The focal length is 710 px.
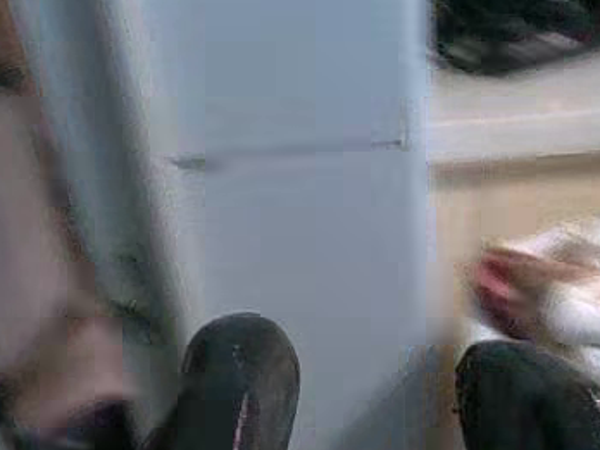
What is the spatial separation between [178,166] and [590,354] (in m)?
0.23

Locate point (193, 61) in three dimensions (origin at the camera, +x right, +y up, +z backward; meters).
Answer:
(-0.050, 0.077, -0.345)

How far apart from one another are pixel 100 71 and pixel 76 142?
3.7 cm

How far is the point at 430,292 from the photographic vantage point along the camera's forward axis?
1.340 ft

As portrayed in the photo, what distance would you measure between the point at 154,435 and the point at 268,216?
0.31 m

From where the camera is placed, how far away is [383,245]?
38.9 centimetres

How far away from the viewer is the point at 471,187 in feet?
2.01

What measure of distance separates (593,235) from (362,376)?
0.17 meters

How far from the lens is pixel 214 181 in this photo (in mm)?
371

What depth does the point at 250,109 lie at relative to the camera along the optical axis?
35.5cm

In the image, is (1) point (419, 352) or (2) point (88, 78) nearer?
(2) point (88, 78)

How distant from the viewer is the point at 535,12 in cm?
85.8

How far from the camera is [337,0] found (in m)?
0.33

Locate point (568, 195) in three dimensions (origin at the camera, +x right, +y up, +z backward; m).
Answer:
(0.236, 0.025, -0.616)

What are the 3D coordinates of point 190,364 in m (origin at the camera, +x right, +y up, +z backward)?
(-0.014, -0.018, -0.087)

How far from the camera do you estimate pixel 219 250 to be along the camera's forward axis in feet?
1.28

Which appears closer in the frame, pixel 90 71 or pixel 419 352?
pixel 90 71

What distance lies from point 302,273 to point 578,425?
32.7 cm

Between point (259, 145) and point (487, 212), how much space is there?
0.32 meters

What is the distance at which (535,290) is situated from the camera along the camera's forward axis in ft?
1.22
